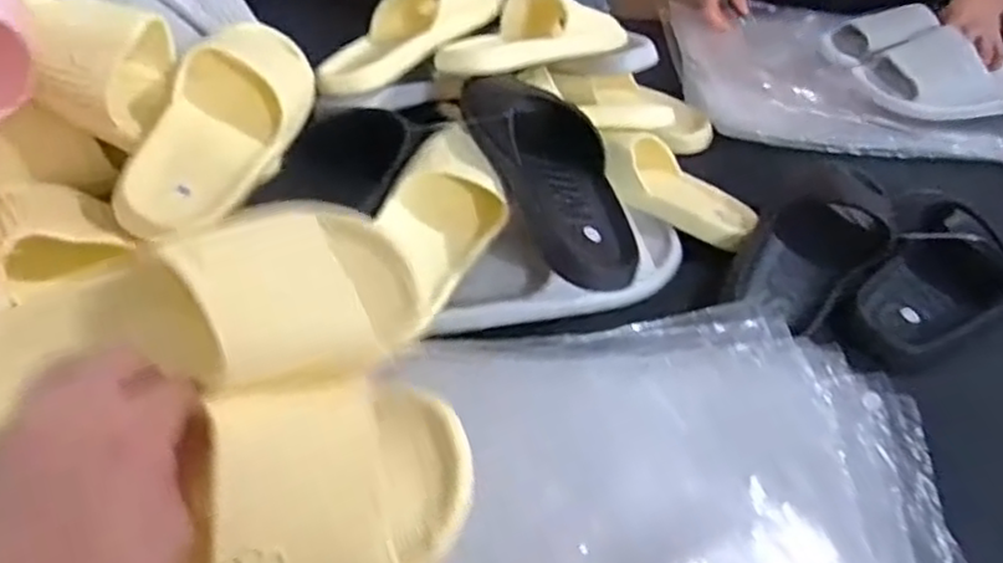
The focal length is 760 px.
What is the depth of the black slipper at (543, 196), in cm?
65.0
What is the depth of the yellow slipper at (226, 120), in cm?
61.6
